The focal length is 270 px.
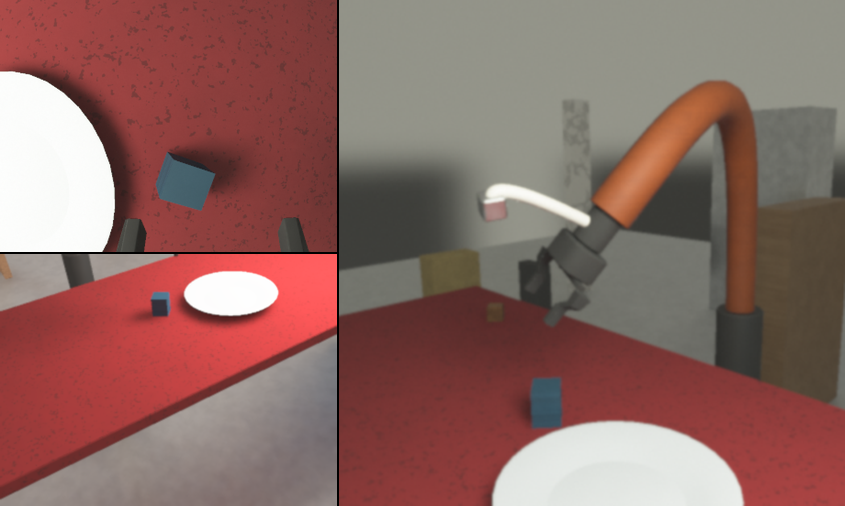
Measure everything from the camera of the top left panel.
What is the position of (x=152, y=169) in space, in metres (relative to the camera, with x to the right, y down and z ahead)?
(-0.016, 0.044, 0.268)

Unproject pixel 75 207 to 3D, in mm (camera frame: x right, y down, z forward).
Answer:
(-98, 80, 254)

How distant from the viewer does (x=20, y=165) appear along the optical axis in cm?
24.7

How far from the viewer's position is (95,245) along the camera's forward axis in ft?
0.802

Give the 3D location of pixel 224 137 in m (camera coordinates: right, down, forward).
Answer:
(0.059, 0.011, 0.276)

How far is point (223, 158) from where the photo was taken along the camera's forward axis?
27.7cm

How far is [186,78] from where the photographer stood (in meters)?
0.268

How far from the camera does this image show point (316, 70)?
0.937 feet

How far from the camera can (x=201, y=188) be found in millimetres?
226

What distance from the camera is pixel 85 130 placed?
0.783 ft

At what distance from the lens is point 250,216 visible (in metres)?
0.284

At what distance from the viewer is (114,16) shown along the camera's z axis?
256mm
